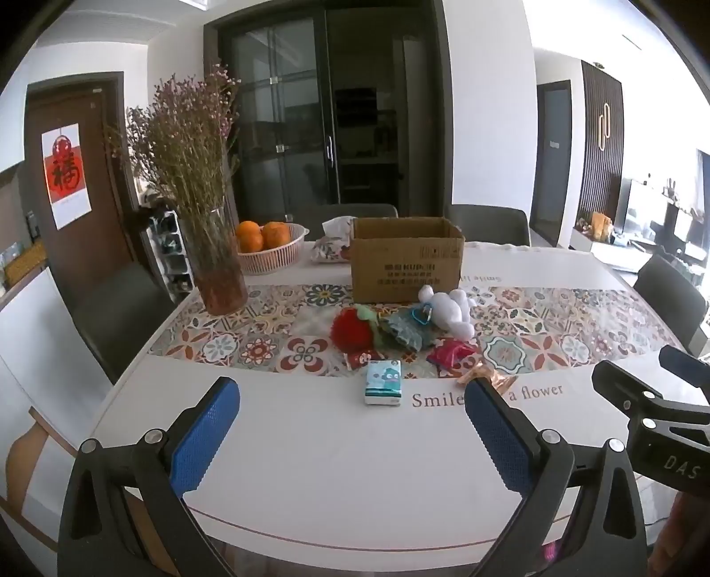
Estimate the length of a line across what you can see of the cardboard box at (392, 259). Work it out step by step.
Physical size ≈ 22.9 cm
Edge pixels: (350, 260), (461, 259)
Size in the image = √((461 − 350)² + (260 − 259)²) = 111 px
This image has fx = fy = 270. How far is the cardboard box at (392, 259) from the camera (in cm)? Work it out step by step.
Distance = focal length × physical size / size in the image = 270 × 22.9 / 111 = 55.7 cm
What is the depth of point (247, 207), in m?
1.838
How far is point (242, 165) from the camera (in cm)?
166.1
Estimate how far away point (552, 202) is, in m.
2.567
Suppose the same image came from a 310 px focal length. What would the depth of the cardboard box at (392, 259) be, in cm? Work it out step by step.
Distance = focal length × physical size / size in the image = 310 × 22.9 / 111 = 64.0 cm
